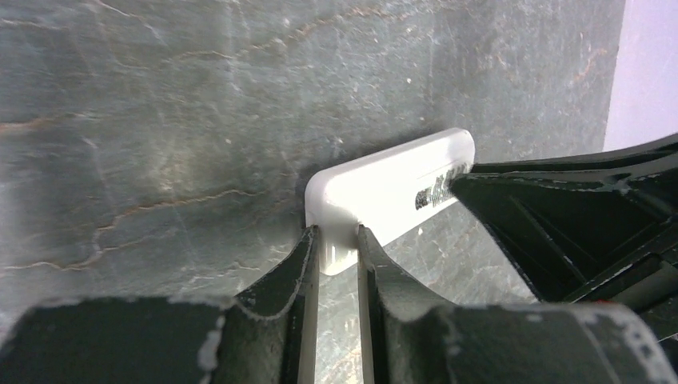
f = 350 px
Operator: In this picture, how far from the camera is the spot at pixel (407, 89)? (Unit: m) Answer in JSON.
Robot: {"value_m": 0.200}
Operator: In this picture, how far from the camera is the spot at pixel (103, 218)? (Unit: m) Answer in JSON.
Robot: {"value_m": 0.106}
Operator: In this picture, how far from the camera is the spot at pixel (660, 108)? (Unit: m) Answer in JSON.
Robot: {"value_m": 0.566}
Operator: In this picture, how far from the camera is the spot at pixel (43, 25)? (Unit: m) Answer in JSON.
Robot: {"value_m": 0.091}
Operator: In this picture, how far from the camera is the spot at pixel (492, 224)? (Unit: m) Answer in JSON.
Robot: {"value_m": 0.180}
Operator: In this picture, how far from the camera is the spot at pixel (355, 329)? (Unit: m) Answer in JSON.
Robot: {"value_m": 0.197}
